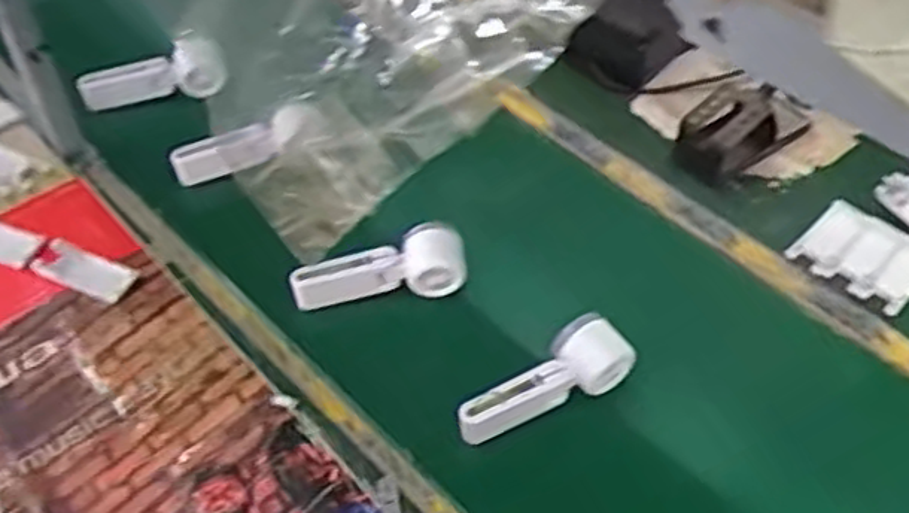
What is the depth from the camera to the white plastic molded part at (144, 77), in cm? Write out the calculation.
Edge pixels: (78, 91), (224, 61)
Real size across the view: about 18.1 cm
Apparent size = sqrt((224 - 78)^2 + (91 - 61)^2) = 149 px
Focal length: about 920 px
Depth = focal length * real size / apparent size = 920 * 18.1 / 149 = 111.8 cm
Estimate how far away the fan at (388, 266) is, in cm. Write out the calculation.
Edge pixels: (289, 274), (465, 257)
Real size across the view: about 17.6 cm
Apparent size = sqrt((465 - 289)^2 + (274 - 257)^2) = 177 px
Depth = focal length * real size / apparent size = 920 * 17.6 / 177 = 91.5 cm
